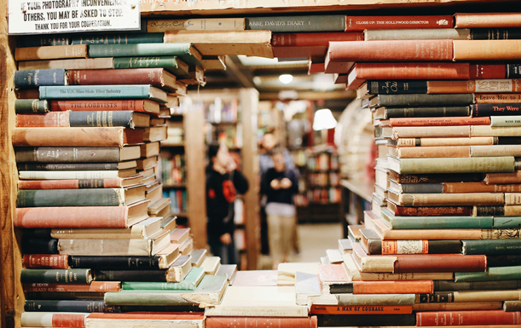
Prompt: Next: overall length of the red book near 390,51.
Response: About 21.4 centimetres

Prompt: Estimate how far from the lens the red book near 390,51 is.
Response: About 60.4 centimetres

Prompt: What would the blue book near 104,92 measure tip to tip?
Response: About 22.5 centimetres

Prompt: Next: overall length of the tan book near 114,246.
Response: About 20.2 centimetres

